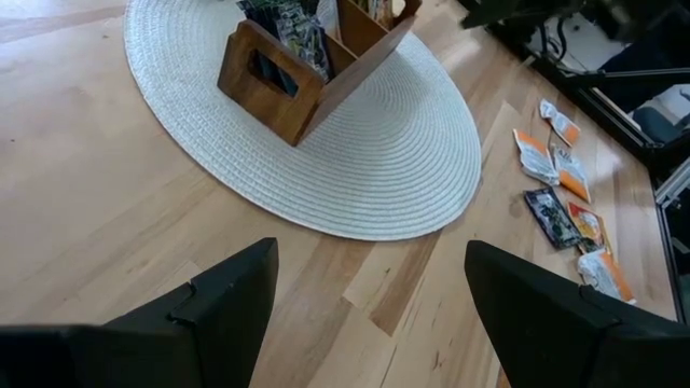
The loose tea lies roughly 37.1 centimetres from the fingertips.
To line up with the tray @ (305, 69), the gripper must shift left.
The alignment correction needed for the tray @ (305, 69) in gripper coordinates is 4.0 centimetres to the left and 5.6 centimetres up.
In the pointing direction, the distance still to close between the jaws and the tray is 15.9 centimetres.
